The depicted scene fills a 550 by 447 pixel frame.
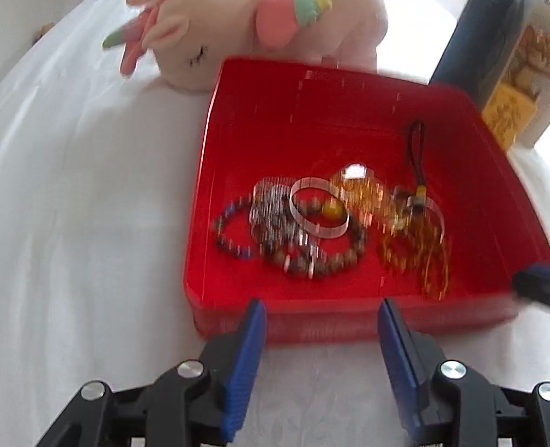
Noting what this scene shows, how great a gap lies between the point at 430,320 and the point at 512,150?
0.341m

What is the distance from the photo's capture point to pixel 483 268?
250 mm

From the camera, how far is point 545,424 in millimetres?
45

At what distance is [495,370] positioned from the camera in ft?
0.644

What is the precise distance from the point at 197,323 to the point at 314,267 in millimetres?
90

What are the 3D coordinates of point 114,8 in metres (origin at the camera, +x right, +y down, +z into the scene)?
(-0.333, -0.417, 0.506)

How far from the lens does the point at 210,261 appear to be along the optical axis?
23.1 centimetres

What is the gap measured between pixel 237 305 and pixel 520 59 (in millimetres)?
403

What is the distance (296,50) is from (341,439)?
0.342 meters

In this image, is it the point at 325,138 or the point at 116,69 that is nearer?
the point at 325,138

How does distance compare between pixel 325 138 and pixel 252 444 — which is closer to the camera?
pixel 252 444

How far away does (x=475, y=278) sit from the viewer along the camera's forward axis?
243mm

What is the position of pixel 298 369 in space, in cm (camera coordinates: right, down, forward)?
(1.3, 9.1, 19.5)

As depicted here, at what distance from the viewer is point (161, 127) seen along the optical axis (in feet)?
1.007

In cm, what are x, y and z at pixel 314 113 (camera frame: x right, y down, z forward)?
(3.8, -11.2, 32.6)

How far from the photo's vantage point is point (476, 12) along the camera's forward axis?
0.777 feet

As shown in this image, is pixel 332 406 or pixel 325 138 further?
pixel 325 138

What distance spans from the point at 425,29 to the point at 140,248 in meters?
0.731

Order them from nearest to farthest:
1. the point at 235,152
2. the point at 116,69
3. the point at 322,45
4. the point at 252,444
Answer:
the point at 252,444, the point at 235,152, the point at 322,45, the point at 116,69

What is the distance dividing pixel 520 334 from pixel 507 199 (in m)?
0.119

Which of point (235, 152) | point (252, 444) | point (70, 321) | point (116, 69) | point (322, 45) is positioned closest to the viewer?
point (252, 444)

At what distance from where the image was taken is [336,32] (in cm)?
31.2

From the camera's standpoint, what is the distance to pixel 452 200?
292mm
